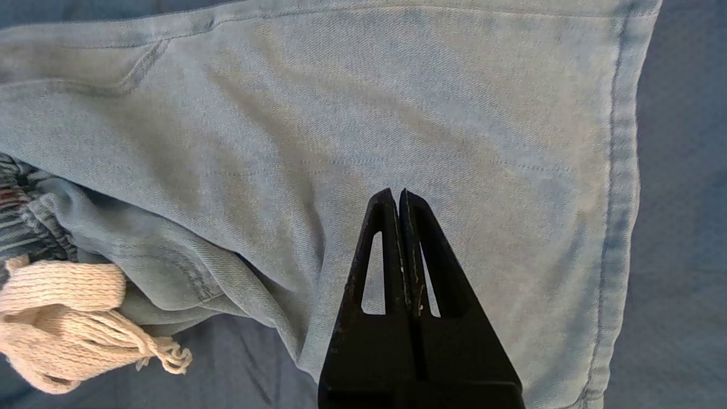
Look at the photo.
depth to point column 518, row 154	246 mm
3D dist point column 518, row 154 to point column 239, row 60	199 mm
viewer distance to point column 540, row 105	242 mm
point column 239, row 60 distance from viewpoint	248 mm
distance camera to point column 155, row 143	238 mm
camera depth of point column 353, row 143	249 mm
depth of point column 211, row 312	267 mm
